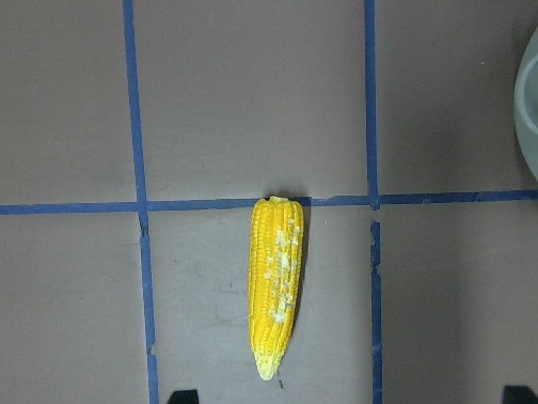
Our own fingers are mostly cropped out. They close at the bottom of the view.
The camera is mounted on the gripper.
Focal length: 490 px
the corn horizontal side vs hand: left
